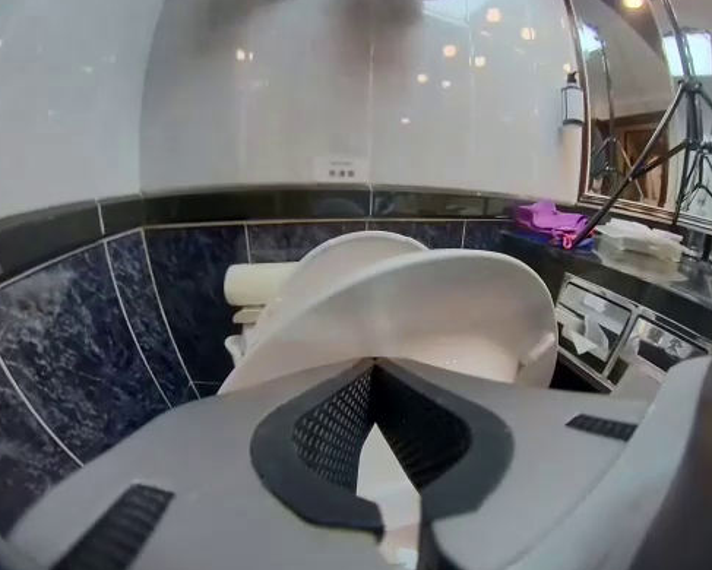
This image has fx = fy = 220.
> depth from camera for point (345, 138)
Around 0.342 m
> Find the depth of point (376, 190).
Around 0.390 m
> What's the camera depth reading for point (570, 179)?
Around 0.453 m
> Need to know if point (423, 179) is further from the camera than point (259, 162). (Y/N)
Y
